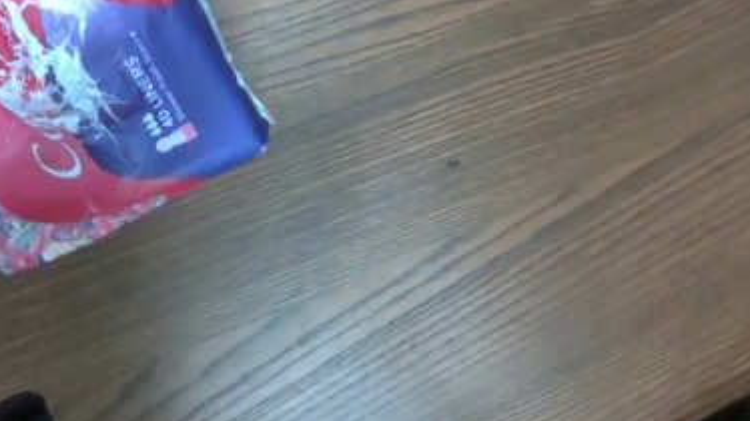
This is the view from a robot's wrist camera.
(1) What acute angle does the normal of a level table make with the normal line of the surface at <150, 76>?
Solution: 9°.
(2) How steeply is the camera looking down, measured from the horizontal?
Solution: 69°.
